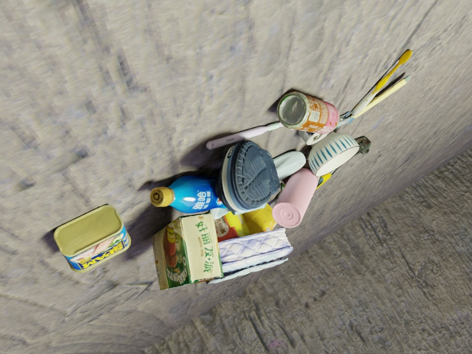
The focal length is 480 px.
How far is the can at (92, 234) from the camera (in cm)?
73.3
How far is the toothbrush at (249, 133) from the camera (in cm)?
78.1
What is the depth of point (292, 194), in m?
1.031
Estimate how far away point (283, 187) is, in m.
1.180
